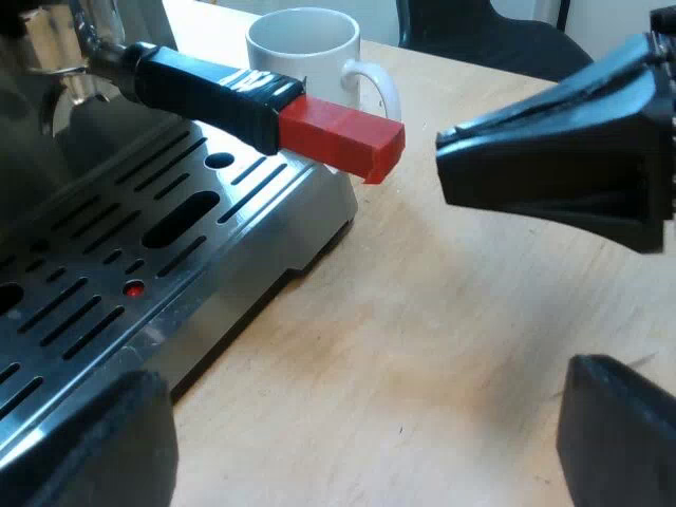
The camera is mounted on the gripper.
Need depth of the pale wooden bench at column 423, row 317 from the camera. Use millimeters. It's about 381 mm away.
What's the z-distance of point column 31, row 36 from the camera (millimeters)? Close to 265 mm.
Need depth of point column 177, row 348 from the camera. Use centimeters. Its depth is about 31.4 cm.
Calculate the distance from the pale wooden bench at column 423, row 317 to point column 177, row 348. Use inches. ~5.7 in
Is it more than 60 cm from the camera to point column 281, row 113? No.
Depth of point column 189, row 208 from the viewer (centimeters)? Close to 37.7 cm.
